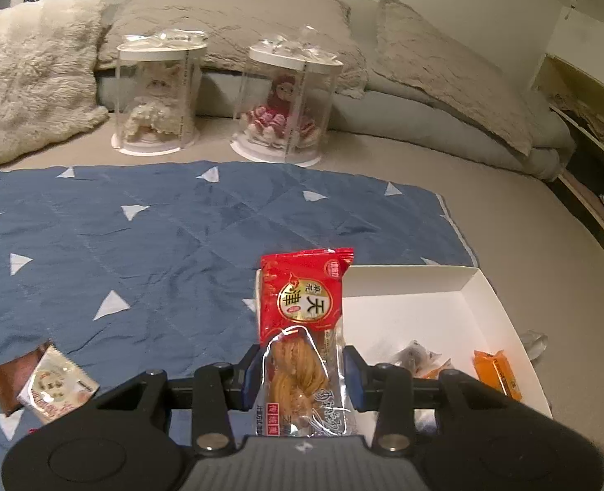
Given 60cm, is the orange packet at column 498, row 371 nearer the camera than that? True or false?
true

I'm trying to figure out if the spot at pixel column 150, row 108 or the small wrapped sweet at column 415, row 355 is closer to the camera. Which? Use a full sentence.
From the camera's viewpoint, the closer of the spot at pixel column 150, row 108 and the small wrapped sweet at column 415, row 355 is the small wrapped sweet at column 415, row 355.

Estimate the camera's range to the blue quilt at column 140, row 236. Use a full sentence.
Along the camera's viewing axis, the blue quilt at column 140, row 236 is 36.1cm out.

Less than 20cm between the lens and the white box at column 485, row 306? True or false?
false

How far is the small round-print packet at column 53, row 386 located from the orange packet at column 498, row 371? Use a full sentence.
Between the small round-print packet at column 53, row 386 and the orange packet at column 498, row 371, the distance is 48.5cm.

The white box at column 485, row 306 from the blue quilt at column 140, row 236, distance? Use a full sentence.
The distance of the white box at column 485, row 306 from the blue quilt at column 140, row 236 is about 48.5cm.

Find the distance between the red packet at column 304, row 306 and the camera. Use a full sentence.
The z-distance from the camera to the red packet at column 304, row 306 is 15.0cm.

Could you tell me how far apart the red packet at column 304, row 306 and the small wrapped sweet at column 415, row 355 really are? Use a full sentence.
The distance of the red packet at column 304, row 306 from the small wrapped sweet at column 415, row 355 is about 21.7cm.

